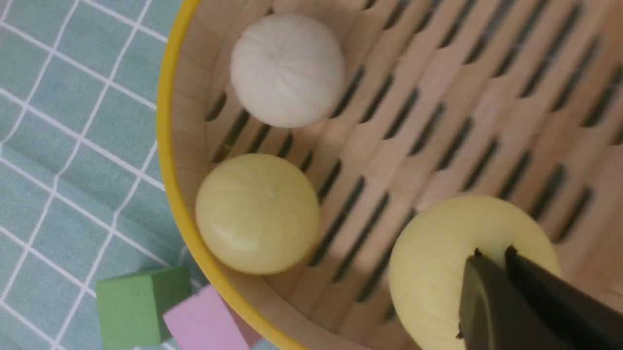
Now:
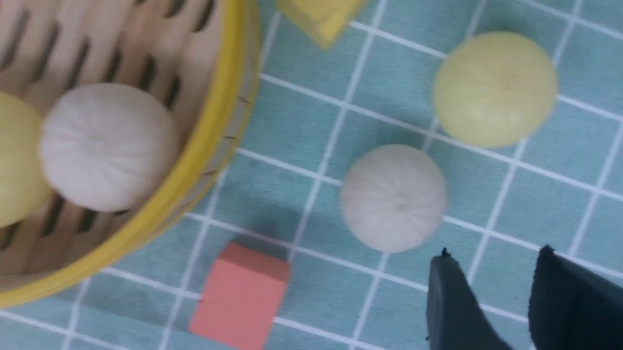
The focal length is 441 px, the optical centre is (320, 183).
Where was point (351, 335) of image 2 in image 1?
out of view
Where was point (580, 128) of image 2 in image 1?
out of view
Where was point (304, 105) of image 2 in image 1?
out of view
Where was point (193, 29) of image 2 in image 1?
[615, 141]
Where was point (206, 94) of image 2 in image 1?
[620, 209]
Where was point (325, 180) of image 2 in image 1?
out of view
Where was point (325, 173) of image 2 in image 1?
out of view
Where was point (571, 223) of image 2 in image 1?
out of view
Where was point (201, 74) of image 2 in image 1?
[617, 187]
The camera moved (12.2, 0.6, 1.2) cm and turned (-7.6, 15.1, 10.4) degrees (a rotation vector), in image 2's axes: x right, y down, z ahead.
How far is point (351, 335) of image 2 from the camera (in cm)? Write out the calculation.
Same point in image 1: out of view, so can't triangulate
Estimated depth ≈ 24.3 cm
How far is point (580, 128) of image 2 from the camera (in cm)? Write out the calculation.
Same point in image 1: out of view, so can't triangulate
Estimated depth ≈ 23.6 cm
